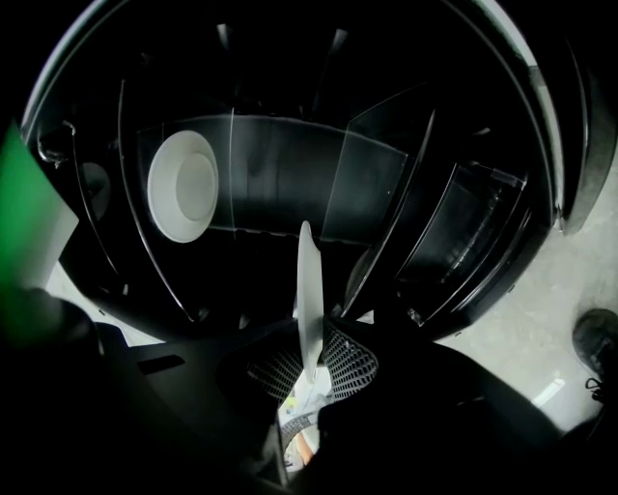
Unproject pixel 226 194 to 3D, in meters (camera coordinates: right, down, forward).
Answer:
(-0.217, -0.127, 0.309)

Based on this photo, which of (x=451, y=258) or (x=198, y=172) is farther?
(x=451, y=258)

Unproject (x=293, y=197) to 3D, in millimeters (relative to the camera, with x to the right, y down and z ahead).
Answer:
(-54, -117, 331)

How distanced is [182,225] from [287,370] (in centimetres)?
20.8

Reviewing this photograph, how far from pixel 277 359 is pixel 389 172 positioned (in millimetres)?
394

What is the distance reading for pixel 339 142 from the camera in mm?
270

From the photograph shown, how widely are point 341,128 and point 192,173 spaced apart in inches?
11.11

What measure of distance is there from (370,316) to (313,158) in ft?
1.069

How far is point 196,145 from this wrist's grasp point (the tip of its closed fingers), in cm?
24.5

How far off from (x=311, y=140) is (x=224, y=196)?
0.240m

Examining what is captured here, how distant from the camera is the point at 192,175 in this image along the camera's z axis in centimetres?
15.2

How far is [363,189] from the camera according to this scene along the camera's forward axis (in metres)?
0.328

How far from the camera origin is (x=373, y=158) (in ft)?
0.950

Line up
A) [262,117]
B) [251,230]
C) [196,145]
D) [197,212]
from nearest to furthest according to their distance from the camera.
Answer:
[196,145], [197,212], [262,117], [251,230]

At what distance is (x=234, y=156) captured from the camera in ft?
0.873

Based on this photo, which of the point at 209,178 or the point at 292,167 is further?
the point at 292,167

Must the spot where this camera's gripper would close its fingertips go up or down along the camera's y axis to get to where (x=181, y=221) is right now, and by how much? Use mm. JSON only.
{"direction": "up", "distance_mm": 87}

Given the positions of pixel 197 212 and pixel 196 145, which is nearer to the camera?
pixel 196 145

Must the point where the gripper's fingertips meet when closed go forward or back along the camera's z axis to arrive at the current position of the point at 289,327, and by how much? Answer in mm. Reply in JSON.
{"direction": "back", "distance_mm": 20}

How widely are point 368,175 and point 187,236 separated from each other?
368 mm

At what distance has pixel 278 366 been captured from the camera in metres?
0.070

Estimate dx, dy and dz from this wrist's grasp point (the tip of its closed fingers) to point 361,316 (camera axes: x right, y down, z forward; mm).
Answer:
(80, 58, 110)

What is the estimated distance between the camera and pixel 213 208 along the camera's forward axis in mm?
213

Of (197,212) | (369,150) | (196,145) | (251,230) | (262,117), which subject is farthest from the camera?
(251,230)

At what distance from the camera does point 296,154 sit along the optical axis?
0.279 metres

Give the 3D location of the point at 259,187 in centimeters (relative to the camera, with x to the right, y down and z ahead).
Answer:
(-13.1, -13.9, 31.0)

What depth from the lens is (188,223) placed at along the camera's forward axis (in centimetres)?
16.4
